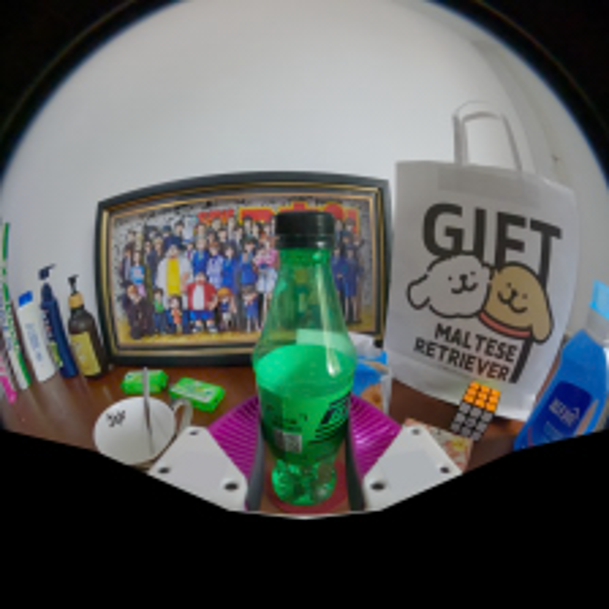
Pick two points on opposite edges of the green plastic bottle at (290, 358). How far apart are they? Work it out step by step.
Physical size ≈ 4.6 cm
Edge pixels: (254, 358), (354, 358)
Apparent size = 354 - 254 = 100 px
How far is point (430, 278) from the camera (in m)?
0.30
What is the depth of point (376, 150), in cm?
45.3
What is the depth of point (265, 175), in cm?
37.6
